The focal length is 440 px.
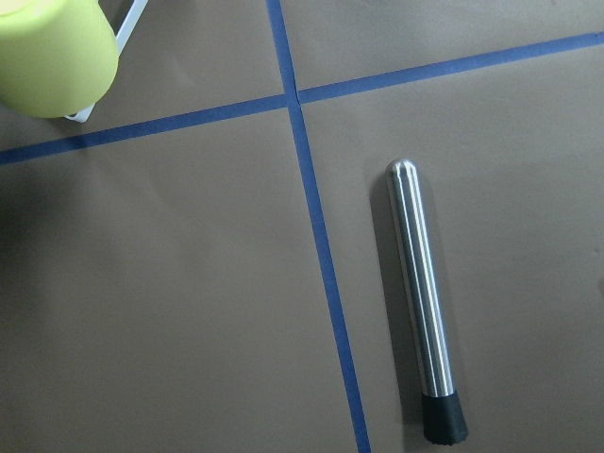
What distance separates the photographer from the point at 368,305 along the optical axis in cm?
33.2

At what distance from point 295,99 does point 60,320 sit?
0.24m

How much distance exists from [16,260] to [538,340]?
1.304 feet

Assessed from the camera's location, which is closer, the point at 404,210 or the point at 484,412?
the point at 404,210

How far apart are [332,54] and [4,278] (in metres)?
0.29

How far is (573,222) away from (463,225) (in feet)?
0.28

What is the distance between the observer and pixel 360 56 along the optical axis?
0.32 metres

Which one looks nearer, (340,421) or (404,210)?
(404,210)

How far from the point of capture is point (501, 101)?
1.072 ft

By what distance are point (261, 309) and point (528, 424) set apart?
0.744 feet

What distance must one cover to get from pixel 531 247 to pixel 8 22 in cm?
34.5

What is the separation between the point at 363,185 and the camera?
32.7 cm

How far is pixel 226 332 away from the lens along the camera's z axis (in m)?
0.33

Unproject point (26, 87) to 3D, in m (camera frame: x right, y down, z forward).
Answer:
(-0.131, -0.067, 0.207)

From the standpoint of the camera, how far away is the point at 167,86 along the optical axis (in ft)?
1.05

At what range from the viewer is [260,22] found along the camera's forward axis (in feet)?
1.04

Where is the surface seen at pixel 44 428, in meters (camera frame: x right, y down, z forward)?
(-0.194, 0.151, 0.329)

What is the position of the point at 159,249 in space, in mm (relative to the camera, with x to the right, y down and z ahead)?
(-105, 15, 325)

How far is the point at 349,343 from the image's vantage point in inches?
13.13

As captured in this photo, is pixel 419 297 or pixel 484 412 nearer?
pixel 419 297

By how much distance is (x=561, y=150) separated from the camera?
0.33 m
